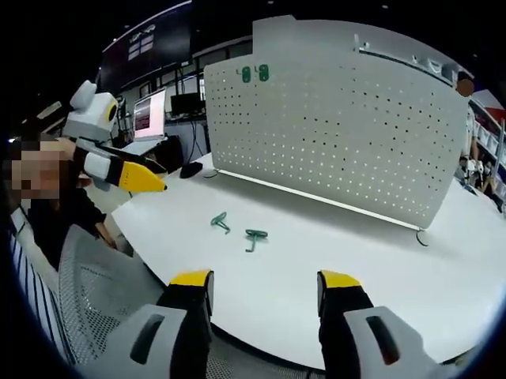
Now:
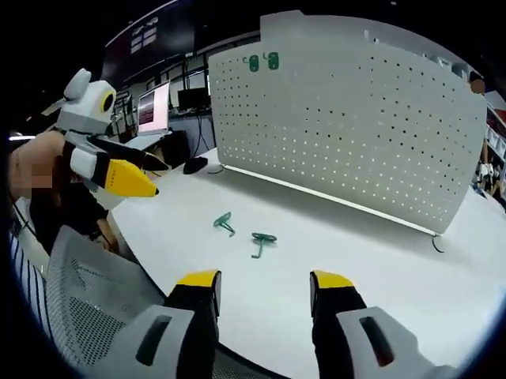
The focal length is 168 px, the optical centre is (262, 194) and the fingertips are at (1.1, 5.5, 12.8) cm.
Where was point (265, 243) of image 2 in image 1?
[257, 239]
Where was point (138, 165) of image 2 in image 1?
[147, 167]
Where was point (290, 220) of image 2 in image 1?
[282, 219]
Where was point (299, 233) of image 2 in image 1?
[289, 230]
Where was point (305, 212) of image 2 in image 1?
[295, 211]
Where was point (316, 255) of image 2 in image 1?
[303, 248]
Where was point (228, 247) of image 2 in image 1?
[224, 244]
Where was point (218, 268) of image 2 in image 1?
[211, 267]
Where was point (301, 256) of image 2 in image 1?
[291, 250]
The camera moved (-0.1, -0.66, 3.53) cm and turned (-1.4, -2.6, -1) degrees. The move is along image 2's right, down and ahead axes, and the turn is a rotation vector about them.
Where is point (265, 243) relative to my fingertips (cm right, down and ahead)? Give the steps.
Match in image 1: (257, 239)
Lens distortion: small
With the camera's turn undone = (257, 239) rotated by (1.4, 2.6, 1) degrees = (264, 235)
Shift in y = 235 - 243 = -8 px, too small to triangulate
Depth ≈ 28.9 cm
Right of the camera ≈ 0.4 cm
Down from the camera ≈ 8.9 cm
Offset = (right, down, depth) - fingertips = (0.4, 8.9, 28.9) - (1.1, 5.5, 12.8) = (-0.7, 3.4, 16.1) cm
Between the fingers? no
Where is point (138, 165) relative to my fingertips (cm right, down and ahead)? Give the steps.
Match in image 1: (147, 167)
Lens distortion: too large to triangulate
Depth ≈ 19.3 cm
Right of the camera ≈ -18.2 cm
Down from the camera ≈ -4.2 cm
Offset = (right, down, depth) - fingertips = (-18.2, -4.2, 19.3) - (1.1, 5.5, 12.8) = (-19.3, -9.7, 6.5) cm
Between the fingers? no
